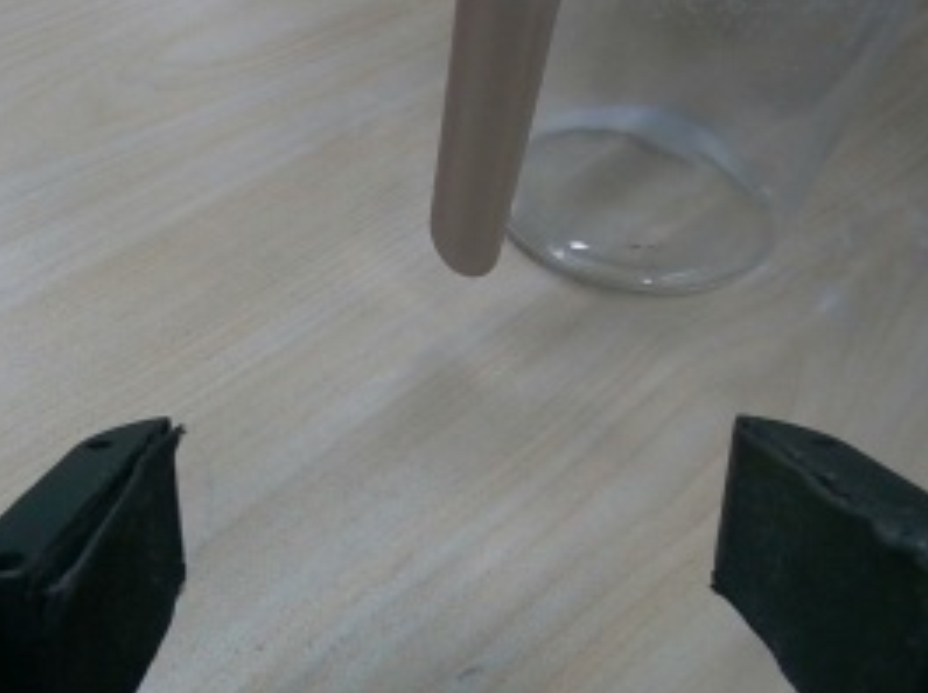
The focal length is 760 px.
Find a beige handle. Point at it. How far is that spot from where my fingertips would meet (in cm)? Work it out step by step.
Where the fingertips would meet: pixel (457, 456), depth ≈ 11.4 cm
Beige handle: pixel (488, 103), depth ≈ 12.8 cm
Forward = object depth - fingertip depth = 12.8 - 11.4 = 1.4 cm
Right of the fingertips ≈ 0.7 cm
Down from the fingertips ≈ -5.9 cm
Total distance = sqrt(forward^2 + right^2 + down^2) = sqrt(1.4^2 + 0.7^2 + (-5.9)^2) = 6.1 cm
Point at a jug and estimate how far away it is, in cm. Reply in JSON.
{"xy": [663, 173], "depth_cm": 20.3}
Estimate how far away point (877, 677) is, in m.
0.068
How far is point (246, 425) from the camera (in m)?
0.162
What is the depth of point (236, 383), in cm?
16.8
